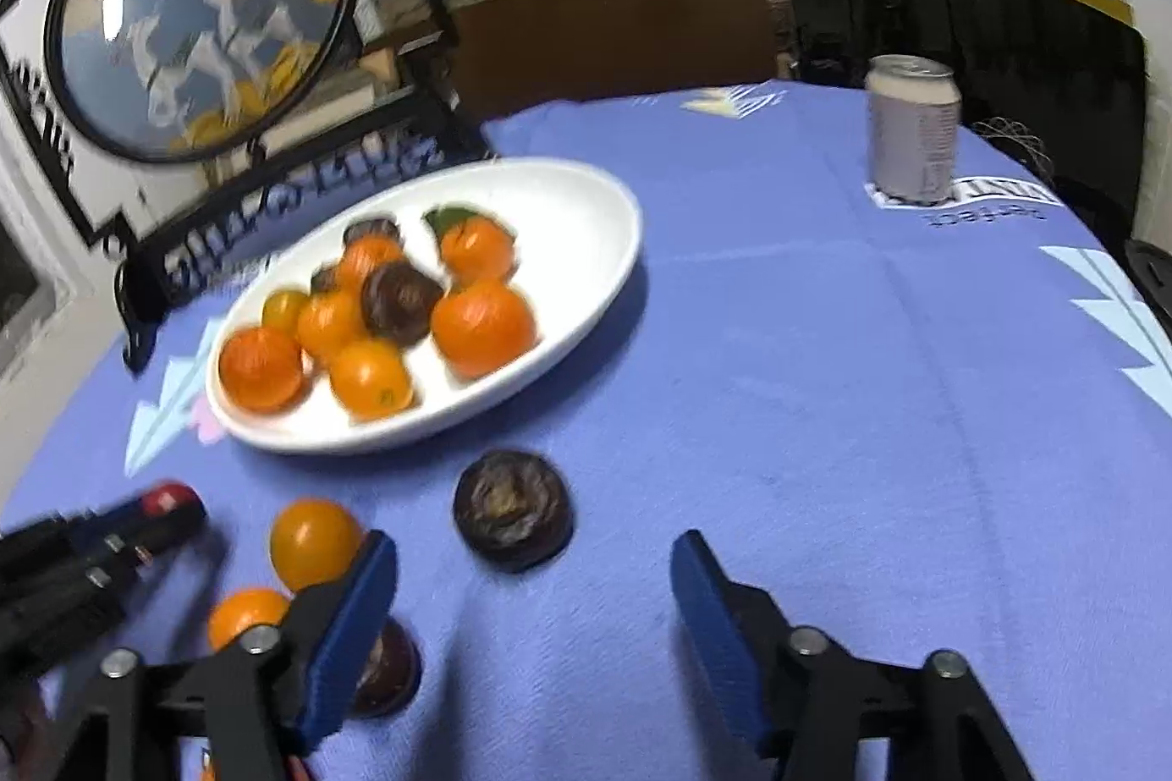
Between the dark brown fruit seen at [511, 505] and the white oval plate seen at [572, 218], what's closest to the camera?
the dark brown fruit
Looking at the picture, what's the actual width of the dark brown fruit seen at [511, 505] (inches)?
1.5 inches
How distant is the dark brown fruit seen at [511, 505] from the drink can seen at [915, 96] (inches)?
12.4 inches
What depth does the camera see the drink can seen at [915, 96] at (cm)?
20.2 centimetres
